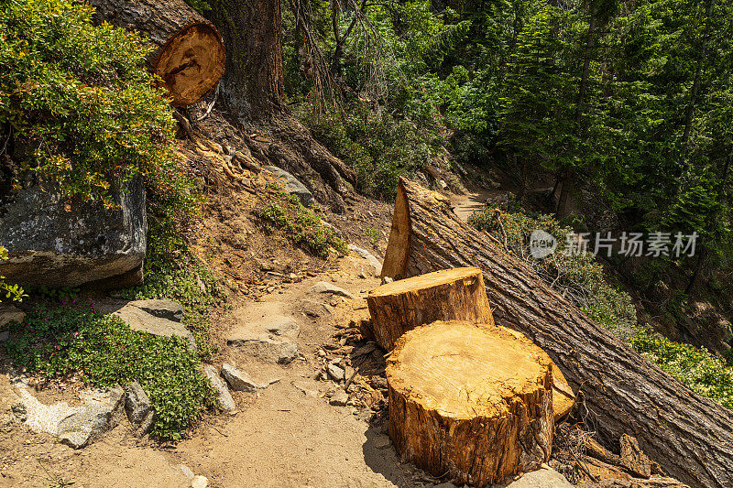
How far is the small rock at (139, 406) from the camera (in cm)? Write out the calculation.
Opposite edges: (129, 382), (142, 424)
Actual span ≈ 31.9 cm
Apparent span = sqrt((142 - 129)^2 + (424 - 382)^2) = 44 px
Focal length ≈ 420 px
Distance from the camera = focal length * actual span / apparent span = 420 * 31.9 / 44 = 304.5 cm
